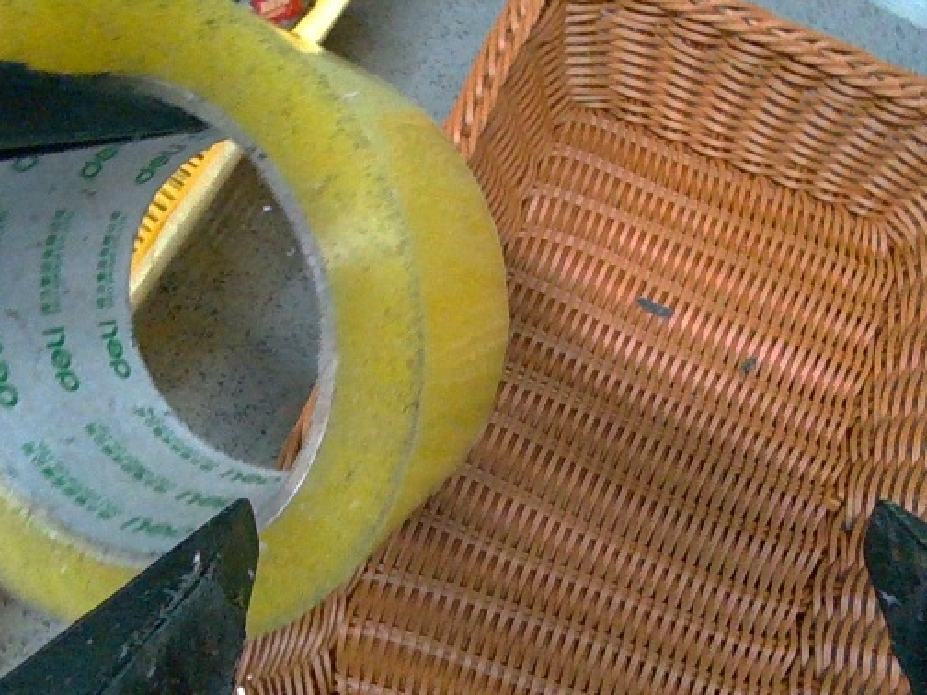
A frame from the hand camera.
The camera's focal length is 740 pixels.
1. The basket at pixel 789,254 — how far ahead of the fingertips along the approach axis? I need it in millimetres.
The axial distance from the jaws to the basket at pixel 789,254 is 235 mm.
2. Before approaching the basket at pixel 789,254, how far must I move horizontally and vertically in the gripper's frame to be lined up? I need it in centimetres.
The alignment correction needed for the basket at pixel 789,254 in the gripper frame is 12.9 cm to the right and 5.7 cm down.
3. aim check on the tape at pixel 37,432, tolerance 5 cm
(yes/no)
No
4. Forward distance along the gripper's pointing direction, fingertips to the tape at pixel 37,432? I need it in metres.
Along the tool axis, the tape at pixel 37,432 sits beyond the tool tip by 0.039 m.
